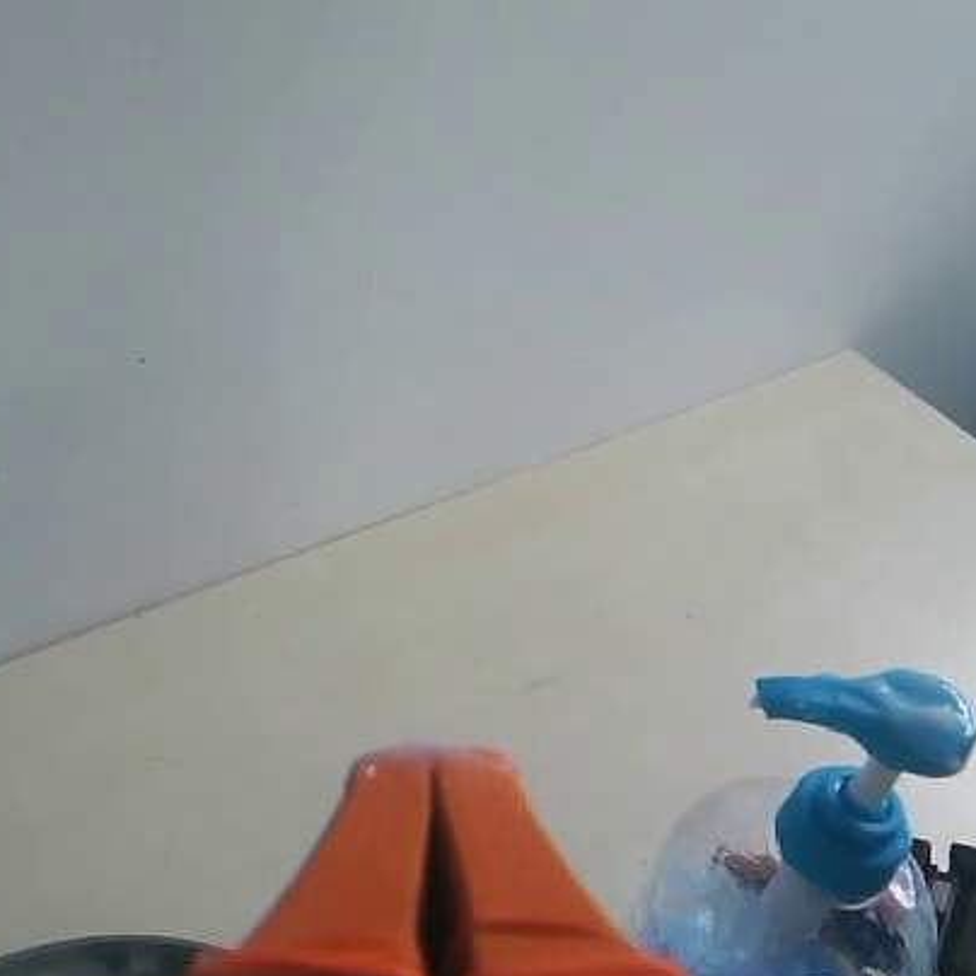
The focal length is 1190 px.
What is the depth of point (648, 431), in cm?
83.7
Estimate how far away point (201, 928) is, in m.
0.507
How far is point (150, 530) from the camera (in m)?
0.587
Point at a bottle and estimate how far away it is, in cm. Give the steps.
Location: (786, 892)
Opposite edges: (711, 795), (935, 924)
Apparent span = √((935 - 711)² + (924 - 795)²) = 258 px
Real span ≈ 8.1 cm
Depth = focal length · real span / apparent span = 1190 · 8.1 / 258 = 37.4 cm
